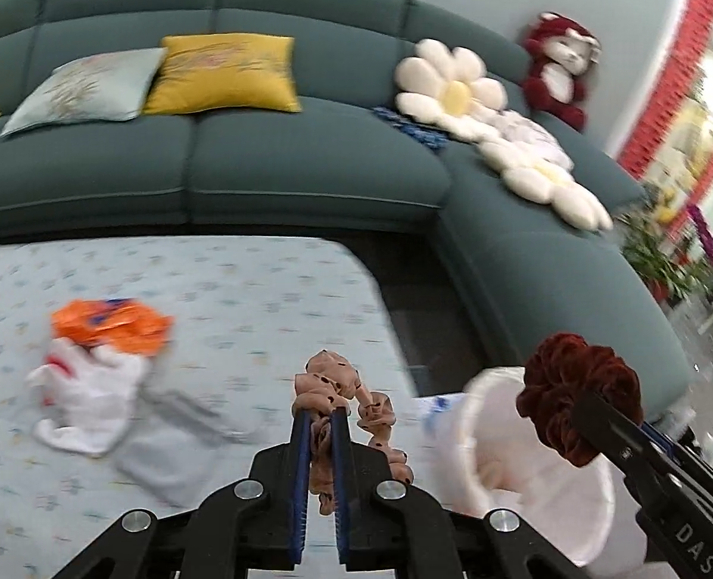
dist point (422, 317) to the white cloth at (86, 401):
99 centimetres.
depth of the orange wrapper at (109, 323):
28 centimetres.
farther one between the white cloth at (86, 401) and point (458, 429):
Point (458, 429).
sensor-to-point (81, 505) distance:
20 centimetres.
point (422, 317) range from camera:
112 centimetres.
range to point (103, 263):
38 centimetres.
